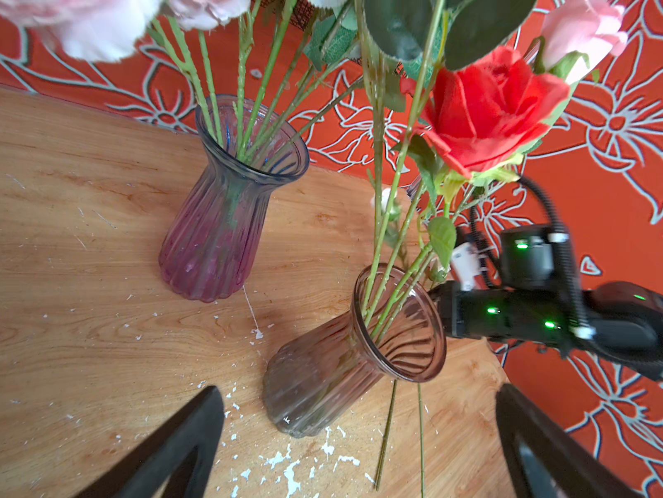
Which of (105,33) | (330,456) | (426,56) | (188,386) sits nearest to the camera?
(105,33)

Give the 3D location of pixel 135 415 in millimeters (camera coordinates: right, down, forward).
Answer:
(-186, 148, 291)

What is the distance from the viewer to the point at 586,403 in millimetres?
556

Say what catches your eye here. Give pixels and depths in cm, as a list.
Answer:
- red rose (487, 108): 11.2 cm
- brown vase (341, 366): 25.3 cm

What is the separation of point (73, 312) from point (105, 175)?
0.612ft

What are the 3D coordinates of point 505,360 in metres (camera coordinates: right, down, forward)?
(0.454, 0.269, 0.691)

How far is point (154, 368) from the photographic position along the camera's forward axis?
0.318m

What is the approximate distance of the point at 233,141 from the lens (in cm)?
26.1

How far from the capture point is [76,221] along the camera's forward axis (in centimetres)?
35.8

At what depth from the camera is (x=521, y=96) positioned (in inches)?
4.33

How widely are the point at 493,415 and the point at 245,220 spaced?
1.881 ft

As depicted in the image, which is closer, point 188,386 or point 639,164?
point 188,386

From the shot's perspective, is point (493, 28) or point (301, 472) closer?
point (493, 28)

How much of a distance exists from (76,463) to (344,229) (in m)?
0.470

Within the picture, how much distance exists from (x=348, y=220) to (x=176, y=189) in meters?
0.333

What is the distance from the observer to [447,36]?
120mm

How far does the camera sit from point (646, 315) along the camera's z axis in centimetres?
22.1

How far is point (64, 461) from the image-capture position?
256 millimetres
